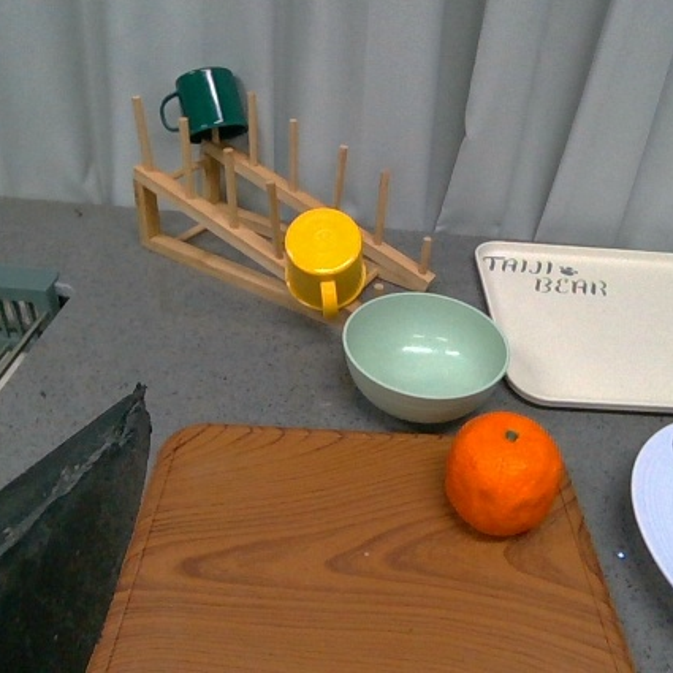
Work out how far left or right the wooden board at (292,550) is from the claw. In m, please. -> left 0.046
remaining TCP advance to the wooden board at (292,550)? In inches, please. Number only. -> 7.5
